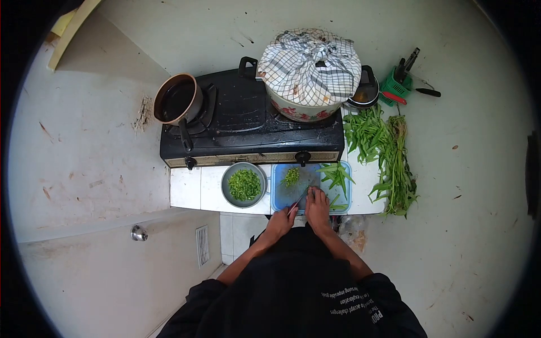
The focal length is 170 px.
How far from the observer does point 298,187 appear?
0.630 metres

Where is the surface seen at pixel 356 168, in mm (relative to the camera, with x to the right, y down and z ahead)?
(325, -27, 637)

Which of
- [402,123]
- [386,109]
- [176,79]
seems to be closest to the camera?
[176,79]

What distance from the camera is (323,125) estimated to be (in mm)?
544

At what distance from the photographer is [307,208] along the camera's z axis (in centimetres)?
58.0

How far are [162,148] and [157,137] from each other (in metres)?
0.065

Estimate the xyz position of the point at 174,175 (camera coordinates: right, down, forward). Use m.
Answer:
(-0.457, -0.001, 0.700)

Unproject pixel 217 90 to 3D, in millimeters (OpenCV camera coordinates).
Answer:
(-213, -315, 567)

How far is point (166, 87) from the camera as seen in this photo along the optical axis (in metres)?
0.488

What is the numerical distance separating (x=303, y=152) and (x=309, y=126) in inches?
3.54

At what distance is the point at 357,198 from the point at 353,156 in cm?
16.8

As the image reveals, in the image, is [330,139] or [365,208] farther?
[365,208]

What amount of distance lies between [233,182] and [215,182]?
10.3cm

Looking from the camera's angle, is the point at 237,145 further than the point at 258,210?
No

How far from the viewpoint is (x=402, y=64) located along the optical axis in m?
0.405

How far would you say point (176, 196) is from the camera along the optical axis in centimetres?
69.8

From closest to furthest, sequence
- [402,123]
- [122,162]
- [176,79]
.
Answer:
1. [122,162]
2. [176,79]
3. [402,123]

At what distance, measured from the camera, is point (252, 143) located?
1.821 ft

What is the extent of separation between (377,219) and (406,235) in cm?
29.5

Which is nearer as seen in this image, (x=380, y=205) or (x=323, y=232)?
(x=323, y=232)

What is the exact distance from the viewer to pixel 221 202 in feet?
2.201

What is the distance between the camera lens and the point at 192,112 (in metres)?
0.512

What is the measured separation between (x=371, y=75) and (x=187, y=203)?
82.8cm
